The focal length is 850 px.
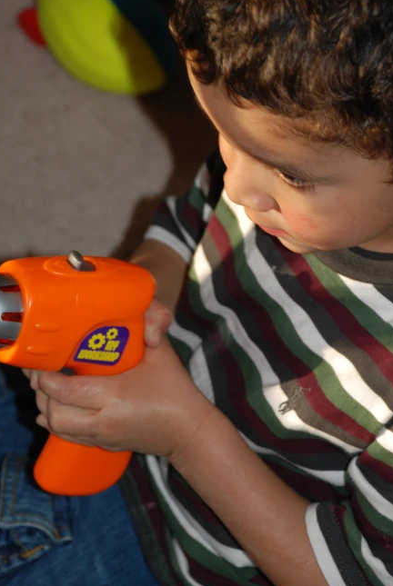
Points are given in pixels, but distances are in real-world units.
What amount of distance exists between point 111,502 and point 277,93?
47 centimetres

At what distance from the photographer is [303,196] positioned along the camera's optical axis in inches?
22.4

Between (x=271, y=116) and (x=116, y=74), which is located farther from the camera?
(x=116, y=74)

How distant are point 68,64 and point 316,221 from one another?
1.14 meters

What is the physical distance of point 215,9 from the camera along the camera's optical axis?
0.50 m

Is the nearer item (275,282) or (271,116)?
(271,116)

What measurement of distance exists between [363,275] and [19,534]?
1.26 ft

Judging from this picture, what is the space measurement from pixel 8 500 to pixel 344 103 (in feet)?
1.60

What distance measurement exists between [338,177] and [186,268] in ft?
1.23

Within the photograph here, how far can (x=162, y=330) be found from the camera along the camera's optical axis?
28.8 inches

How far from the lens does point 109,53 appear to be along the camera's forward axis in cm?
154

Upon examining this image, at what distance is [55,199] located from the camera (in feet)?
4.71

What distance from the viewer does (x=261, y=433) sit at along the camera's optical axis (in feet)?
2.43

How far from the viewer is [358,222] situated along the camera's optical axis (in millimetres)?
572

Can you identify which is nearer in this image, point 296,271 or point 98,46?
point 296,271

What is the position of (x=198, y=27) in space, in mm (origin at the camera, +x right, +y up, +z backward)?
(1, 166, -524)

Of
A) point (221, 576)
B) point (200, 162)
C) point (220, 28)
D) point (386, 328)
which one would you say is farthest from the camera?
point (200, 162)

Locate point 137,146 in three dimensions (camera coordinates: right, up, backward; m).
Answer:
(-0.11, 0.27, -1.54)

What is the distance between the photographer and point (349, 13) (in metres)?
0.45

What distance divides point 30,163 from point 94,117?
166 millimetres

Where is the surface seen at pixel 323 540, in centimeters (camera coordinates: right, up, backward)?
(10, -19, -67)

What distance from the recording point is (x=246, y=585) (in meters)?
0.74

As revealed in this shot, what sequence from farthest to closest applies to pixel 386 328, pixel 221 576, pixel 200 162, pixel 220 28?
pixel 200 162 > pixel 221 576 > pixel 386 328 > pixel 220 28
